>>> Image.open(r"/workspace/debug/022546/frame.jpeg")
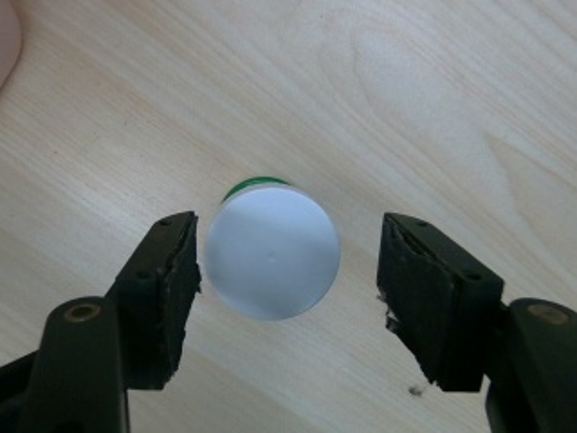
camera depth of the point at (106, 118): 15.3 cm
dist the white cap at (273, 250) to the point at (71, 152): 10.0 cm
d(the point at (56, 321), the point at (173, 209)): 10.3 cm
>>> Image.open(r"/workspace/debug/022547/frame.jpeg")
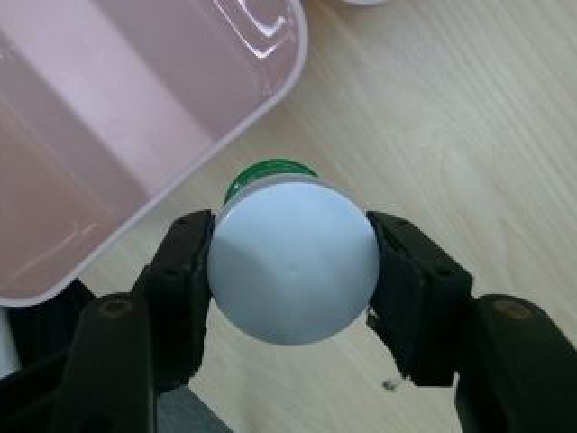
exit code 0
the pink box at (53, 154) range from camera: 24.5 cm
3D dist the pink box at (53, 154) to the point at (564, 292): 37.9 cm
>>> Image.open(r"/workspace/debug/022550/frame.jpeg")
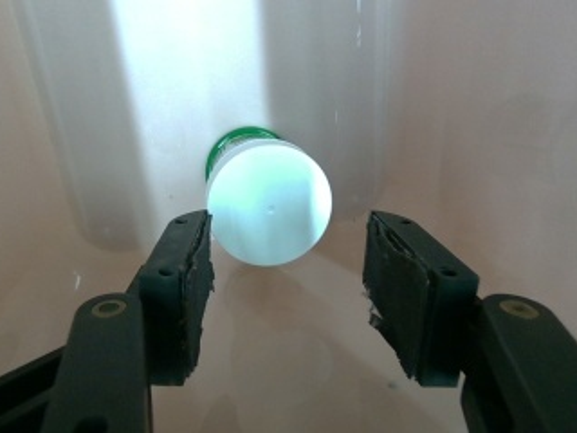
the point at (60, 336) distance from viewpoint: 18.4 cm
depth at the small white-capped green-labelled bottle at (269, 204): 11.8 cm
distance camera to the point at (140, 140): 15.7 cm
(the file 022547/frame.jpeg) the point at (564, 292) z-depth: 31.0 cm
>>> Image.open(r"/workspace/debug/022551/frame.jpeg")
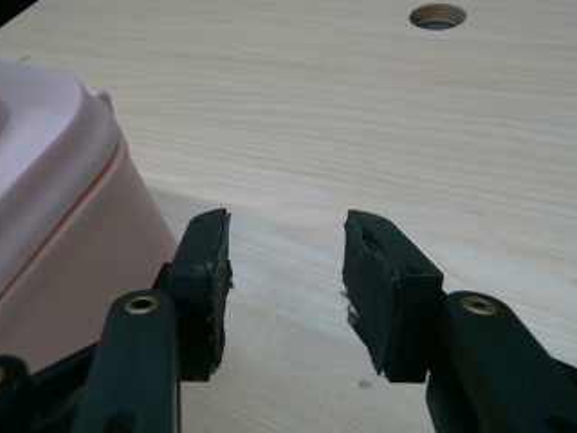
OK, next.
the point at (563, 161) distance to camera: 26.1 cm
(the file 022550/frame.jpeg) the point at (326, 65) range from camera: 16.4 cm
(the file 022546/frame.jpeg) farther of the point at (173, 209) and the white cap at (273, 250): The point at (173, 209)
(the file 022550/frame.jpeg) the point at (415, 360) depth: 7.8 cm
